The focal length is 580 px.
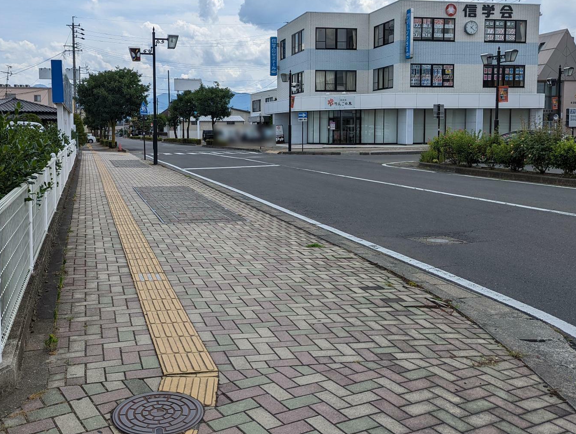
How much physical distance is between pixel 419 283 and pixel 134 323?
3.13 metres

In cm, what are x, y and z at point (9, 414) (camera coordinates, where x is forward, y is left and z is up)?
(321, 156, -110)

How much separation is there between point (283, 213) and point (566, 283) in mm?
5676

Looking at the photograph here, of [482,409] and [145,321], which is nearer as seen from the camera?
[482,409]

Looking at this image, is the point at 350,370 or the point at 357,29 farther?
the point at 357,29

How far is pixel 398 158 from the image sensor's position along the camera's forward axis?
31726 mm

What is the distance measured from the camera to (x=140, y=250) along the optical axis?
733 cm

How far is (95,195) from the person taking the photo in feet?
44.3

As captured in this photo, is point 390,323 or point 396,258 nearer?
point 390,323

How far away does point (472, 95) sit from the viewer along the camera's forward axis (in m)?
45.7

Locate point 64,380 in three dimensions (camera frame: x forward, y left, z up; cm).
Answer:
(364, 142, -103)

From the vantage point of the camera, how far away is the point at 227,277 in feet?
20.2

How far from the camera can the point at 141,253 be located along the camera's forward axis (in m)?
7.15

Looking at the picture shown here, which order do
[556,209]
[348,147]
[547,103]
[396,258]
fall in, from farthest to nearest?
1. [547,103]
2. [348,147]
3. [556,209]
4. [396,258]

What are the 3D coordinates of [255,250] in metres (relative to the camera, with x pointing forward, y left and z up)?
(7.66, 0.44, -0.43)

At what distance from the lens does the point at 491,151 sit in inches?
808

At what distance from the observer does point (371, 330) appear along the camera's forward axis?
15.7 ft

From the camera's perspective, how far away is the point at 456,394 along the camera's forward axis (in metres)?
3.72

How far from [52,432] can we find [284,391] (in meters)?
1.35

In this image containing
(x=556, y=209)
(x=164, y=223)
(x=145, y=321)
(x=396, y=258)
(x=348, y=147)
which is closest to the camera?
(x=145, y=321)

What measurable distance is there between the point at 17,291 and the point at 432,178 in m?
16.1

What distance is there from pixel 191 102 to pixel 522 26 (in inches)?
1619

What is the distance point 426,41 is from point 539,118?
1124 cm
